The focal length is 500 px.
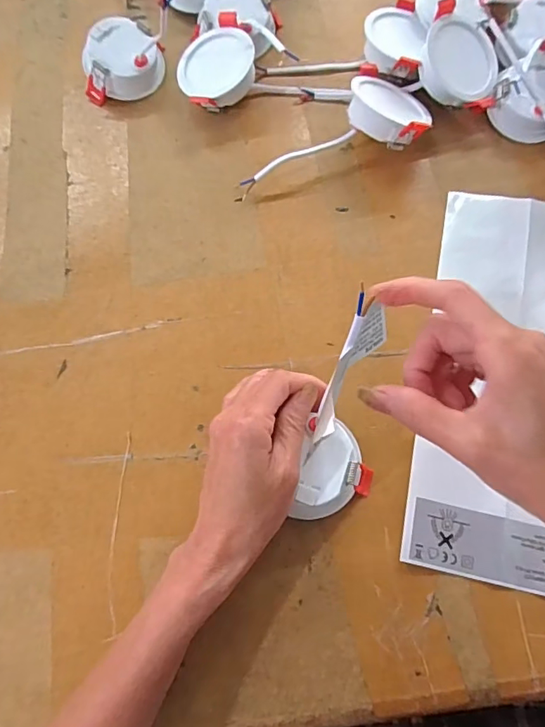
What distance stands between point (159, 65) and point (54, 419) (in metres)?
0.34

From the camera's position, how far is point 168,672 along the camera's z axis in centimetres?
28.1

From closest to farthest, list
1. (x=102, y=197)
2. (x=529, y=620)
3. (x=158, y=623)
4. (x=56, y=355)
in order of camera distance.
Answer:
(x=158, y=623) < (x=529, y=620) < (x=56, y=355) < (x=102, y=197)

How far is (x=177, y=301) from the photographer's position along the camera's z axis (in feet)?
1.30

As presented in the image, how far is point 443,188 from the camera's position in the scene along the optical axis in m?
0.42

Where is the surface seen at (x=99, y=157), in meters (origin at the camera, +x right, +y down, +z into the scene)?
(-0.155, -0.185, 0.449)

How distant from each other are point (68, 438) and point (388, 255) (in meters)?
0.28

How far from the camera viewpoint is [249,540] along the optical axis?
288mm

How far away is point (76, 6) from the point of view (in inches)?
20.23

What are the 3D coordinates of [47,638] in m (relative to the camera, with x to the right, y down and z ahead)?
(-0.144, 0.176, 0.319)

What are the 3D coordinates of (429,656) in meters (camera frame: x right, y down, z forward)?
(0.096, 0.179, 0.305)

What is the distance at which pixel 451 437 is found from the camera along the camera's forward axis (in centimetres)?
23.1

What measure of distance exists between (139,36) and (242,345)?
0.31 metres

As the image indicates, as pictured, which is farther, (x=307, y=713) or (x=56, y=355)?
(x=56, y=355)

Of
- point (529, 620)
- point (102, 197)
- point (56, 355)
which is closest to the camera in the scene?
point (529, 620)

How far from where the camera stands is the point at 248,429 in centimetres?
28.8

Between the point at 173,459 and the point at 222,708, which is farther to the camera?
the point at 173,459

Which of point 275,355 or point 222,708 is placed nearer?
point 222,708

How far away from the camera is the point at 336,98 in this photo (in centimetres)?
46.0

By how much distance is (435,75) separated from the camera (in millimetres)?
416

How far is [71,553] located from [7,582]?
0.145ft

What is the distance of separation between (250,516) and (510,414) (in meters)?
0.15

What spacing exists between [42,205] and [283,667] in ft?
1.32
